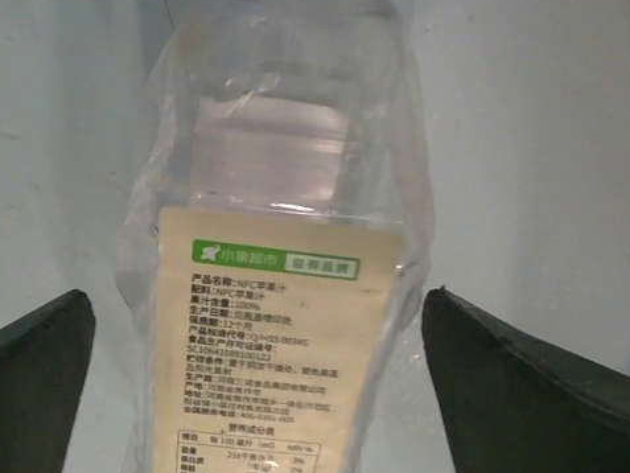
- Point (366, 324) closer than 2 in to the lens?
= nope
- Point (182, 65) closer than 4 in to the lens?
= nope
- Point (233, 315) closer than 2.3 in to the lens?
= nope
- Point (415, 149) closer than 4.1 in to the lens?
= nope
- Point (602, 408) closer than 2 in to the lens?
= nope
